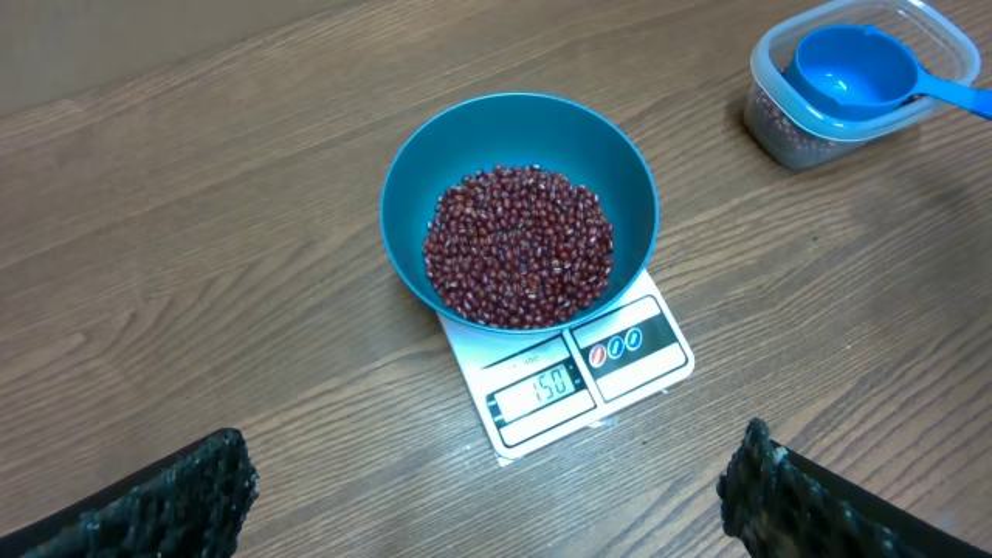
In the left-right direction, the white kitchen scale at (552,380) is displaced from the claw by 3.8 cm right.
Measured from the fingertips, the teal bowl at (507,129) is 29.5 cm away.
The axial distance from the jaws to the white kitchen scale at (552,380) is 20.9 cm.
